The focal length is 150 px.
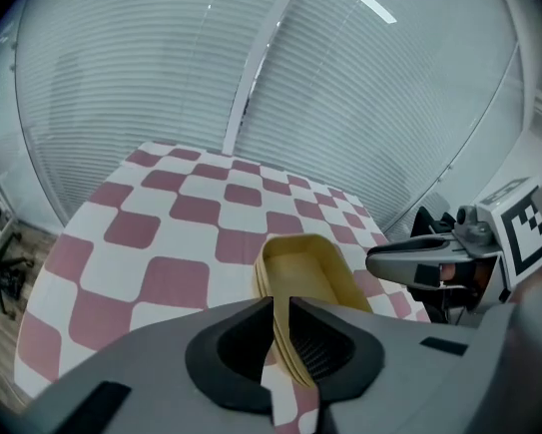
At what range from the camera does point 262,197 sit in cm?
35.6

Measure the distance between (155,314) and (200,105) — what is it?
0.494 meters

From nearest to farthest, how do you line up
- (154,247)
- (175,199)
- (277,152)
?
(154,247) < (175,199) < (277,152)

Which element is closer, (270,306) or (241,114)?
(270,306)

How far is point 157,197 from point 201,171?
131 mm

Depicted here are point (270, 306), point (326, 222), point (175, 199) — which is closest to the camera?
point (270, 306)

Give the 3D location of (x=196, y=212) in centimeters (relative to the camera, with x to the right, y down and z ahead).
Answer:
(-13.4, -1.0, 25.6)

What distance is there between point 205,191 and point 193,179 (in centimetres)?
5.0

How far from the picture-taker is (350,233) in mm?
380

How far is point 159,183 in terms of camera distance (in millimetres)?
271

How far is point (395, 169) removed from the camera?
0.567m

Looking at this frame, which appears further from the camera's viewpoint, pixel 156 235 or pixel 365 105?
pixel 365 105

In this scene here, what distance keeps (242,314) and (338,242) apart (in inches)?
12.37

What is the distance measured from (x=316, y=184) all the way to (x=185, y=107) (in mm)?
495

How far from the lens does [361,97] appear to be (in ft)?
1.204

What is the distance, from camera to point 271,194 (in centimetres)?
37.8

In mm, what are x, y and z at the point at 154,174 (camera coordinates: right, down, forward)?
(-256, -95, 283)

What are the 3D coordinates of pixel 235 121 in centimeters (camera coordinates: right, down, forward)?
(-10.5, -27.2, 38.7)

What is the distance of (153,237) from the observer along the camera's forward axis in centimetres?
19.3

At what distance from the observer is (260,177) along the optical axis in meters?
0.420

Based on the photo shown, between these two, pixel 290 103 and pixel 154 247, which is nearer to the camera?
pixel 154 247

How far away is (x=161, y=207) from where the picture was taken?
0.771 feet

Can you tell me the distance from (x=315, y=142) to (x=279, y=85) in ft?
0.712
